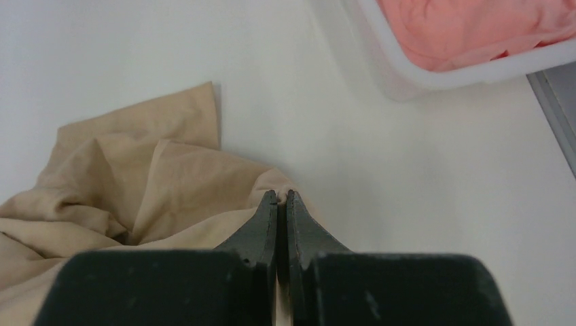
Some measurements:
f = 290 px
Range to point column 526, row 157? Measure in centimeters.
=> 30.1
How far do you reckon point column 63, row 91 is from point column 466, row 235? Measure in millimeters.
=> 469
